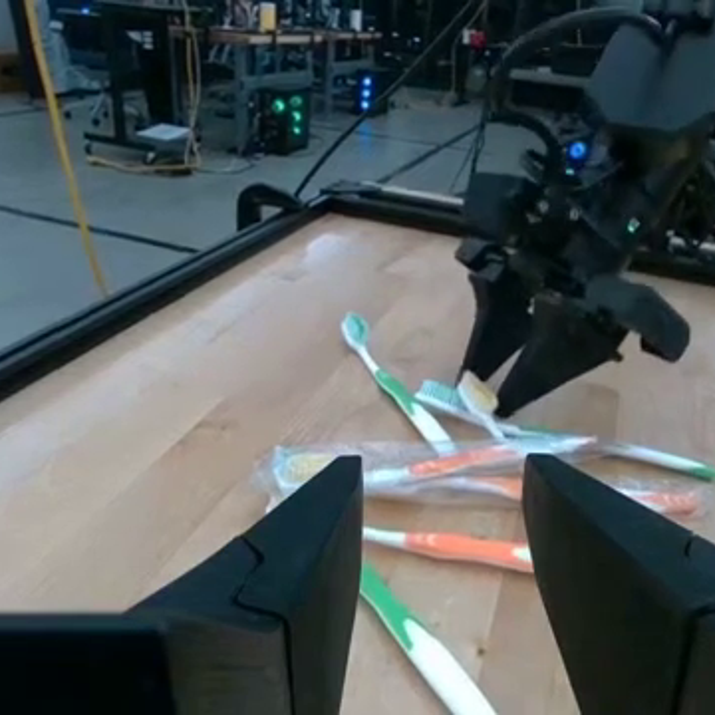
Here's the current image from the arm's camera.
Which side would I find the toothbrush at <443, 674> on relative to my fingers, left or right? Pretty sure it's right.
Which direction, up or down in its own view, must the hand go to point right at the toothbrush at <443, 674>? Move the hand down.
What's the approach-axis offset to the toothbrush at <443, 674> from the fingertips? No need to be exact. Roughly 89 millimeters.
